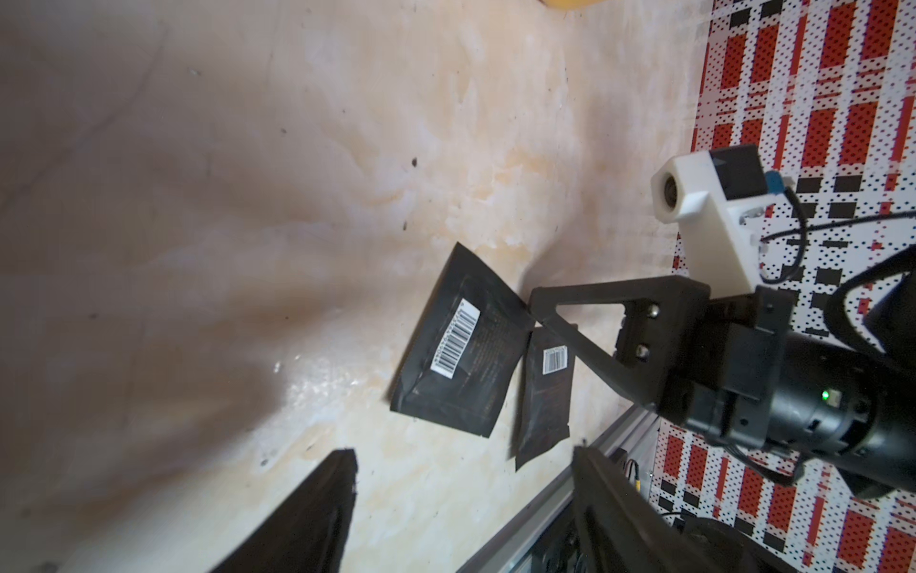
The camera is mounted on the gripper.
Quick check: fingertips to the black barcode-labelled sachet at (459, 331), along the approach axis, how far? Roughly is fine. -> 0.07 metres ahead.
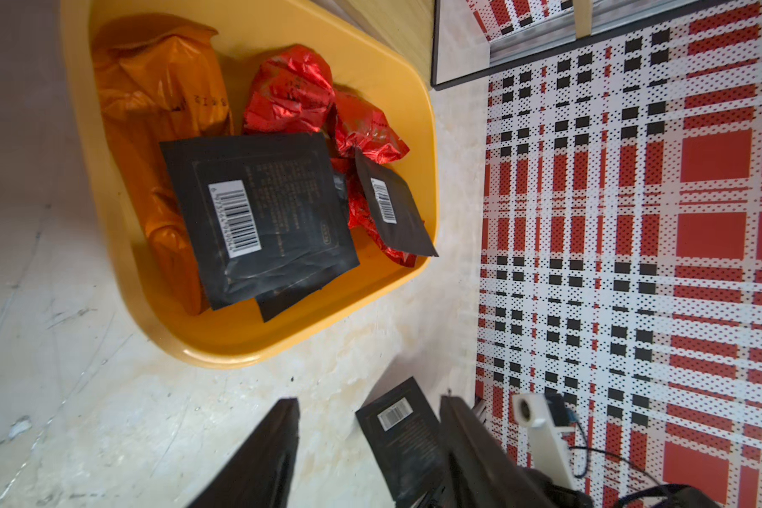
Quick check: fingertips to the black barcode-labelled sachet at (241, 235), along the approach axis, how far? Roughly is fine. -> 0.07 metres ahead.
